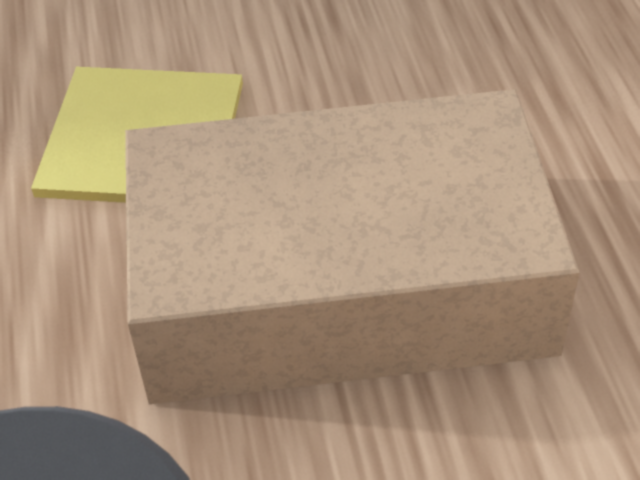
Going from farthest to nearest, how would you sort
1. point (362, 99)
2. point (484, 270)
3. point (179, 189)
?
1. point (362, 99)
2. point (179, 189)
3. point (484, 270)

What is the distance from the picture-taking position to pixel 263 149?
1.068ft

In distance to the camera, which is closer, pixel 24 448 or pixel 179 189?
pixel 24 448

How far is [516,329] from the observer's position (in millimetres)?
309

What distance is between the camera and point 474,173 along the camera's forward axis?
317 mm

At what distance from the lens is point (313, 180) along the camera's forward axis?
317 millimetres

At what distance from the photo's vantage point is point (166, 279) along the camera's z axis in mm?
296

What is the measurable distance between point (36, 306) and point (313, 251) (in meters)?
0.092

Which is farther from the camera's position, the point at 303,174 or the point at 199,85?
the point at 199,85

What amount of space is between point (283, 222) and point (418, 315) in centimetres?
4.3

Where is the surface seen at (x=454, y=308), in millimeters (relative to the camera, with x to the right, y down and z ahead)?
(35, 18, 299)

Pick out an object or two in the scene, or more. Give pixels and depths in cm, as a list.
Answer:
- box [342, 246]: 30.1 cm

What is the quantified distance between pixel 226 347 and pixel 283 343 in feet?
0.048

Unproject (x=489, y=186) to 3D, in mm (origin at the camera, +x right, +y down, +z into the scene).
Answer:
(46, -14, 314)

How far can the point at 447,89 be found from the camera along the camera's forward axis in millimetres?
396

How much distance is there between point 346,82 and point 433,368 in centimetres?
12.3

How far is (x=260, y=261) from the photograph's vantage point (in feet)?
0.980

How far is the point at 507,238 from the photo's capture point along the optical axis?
0.301m
